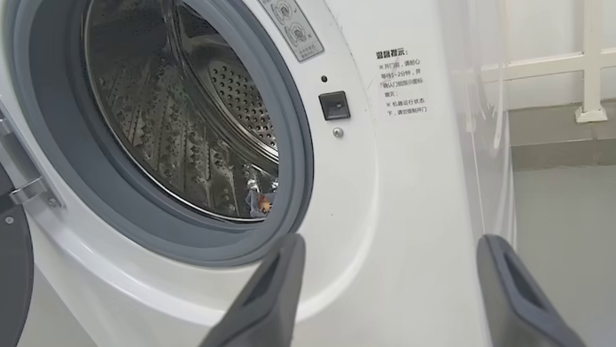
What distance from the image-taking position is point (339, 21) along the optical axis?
287 millimetres

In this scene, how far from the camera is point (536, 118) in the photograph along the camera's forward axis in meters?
1.045

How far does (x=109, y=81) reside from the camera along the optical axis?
0.661 m

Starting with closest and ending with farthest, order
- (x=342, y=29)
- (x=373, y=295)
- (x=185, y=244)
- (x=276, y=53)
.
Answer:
(x=342, y=29) → (x=276, y=53) → (x=373, y=295) → (x=185, y=244)

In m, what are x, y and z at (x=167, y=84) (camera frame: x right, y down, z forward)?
(-0.233, -0.150, 0.777)

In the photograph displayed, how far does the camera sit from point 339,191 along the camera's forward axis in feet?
1.243

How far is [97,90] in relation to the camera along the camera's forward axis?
22.38 inches

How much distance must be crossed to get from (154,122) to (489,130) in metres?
0.536

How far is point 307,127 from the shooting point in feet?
1.193

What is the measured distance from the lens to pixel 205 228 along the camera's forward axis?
0.549 meters

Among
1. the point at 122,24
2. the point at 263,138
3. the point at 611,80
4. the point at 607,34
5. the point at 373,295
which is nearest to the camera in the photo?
the point at 373,295

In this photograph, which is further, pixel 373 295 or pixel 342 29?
pixel 373 295

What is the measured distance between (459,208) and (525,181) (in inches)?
29.37

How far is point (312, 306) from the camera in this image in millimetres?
446

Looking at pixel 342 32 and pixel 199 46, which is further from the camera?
pixel 199 46

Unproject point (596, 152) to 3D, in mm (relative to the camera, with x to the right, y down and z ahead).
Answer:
(651, -49, 894)

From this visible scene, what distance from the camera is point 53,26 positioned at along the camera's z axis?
0.464 metres

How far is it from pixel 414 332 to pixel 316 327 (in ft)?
0.344

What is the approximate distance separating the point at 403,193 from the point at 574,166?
0.812 meters

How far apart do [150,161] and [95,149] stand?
0.160m

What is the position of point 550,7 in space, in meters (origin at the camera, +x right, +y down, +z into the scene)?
(0.543, -0.375, 0.899)

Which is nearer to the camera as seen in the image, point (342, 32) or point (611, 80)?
point (342, 32)

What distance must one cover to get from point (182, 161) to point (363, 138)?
0.477m
